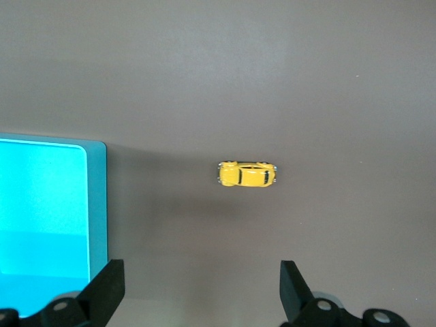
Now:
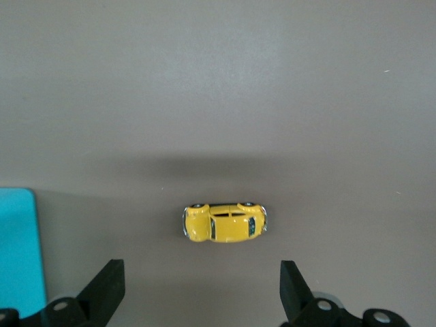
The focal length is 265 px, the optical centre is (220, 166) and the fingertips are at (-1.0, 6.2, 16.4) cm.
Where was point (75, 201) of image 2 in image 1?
[136, 154]
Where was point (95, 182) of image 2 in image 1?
[152, 141]
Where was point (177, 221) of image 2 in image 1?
[213, 172]
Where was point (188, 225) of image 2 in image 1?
[222, 174]
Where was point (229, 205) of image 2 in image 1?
[251, 162]
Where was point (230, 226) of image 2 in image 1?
[252, 176]
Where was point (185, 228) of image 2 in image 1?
[219, 176]
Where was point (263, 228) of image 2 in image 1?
[274, 180]
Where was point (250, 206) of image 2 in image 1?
[265, 164]
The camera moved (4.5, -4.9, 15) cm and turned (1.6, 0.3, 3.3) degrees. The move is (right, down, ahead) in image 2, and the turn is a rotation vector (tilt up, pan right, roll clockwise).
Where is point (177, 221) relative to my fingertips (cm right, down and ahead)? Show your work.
Same point in image 1: (213, 172)
Lens distortion: small
Corrected for the turn = (213, 172) rotated by (-1.6, -0.3, -3.3) degrees = (212, 180)
Parallax in y = 180 − 221 = -41 px
Pixels from centre = 180 − 166 = 14 px
Depth = (focal length × move down − pixels from centre × move ahead) ÷ parallax = (265 × (-4.9) − 14 × 15) ÷ (-41) = (-1298.5 − 210) ÷ (-41) = -1508.5 ÷ (-41) = 36.8 cm
Right of the camera = (x − centre x) × depth ÷ focal length = (177 − 220) × 36.8 ÷ 265 = -6.0 cm
Down from the camera = (y − centre y) × depth ÷ focal length = (221 − 166) × 36.8 ÷ 265 = 7.6 cm
From the fingertips = (right, down, depth) − fingertips = (-6.0, 7.6, 36.8) − (-1.0, 6.2, 16.4) = (-5.0, 1.4, 20.4) cm
Between the fingers? no
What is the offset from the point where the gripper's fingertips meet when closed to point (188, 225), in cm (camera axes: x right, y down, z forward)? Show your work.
Same point in image 1: (222, 174)
Lens distortion: small
Corrected for the turn = (222, 174) rotated by (-1.6, -0.3, -3.3) degrees = (221, 181)
Parallax in y = 181 − 225 = -44 px
Pixels from centre = 181 − 166 = 15 px
Depth = (focal length × move down − pixels from centre × move ahead) ÷ parallax = (265 × (-4.9) − 15 × 15) ÷ (-44) = (-1298.5 − 225) ÷ (-44) = -1523.5 ÷ (-44) = 34.6 cm
Right of the camera = (x − centre x) × depth ÷ focal length = (188 − 220) × 34.6 ÷ 265 = -4.2 cm
Down from the camera = (y − centre y) × depth ÷ focal length = (225 − 166) × 34.6 ÷ 265 = 7.7 cm
From the fingertips = (right, down, depth) − fingertips = (-4.2, 7.7, 34.6) − (-1.0, 6.2, 16.4) = (-3.2, 1.5, 18.2) cm
Between the fingers? no
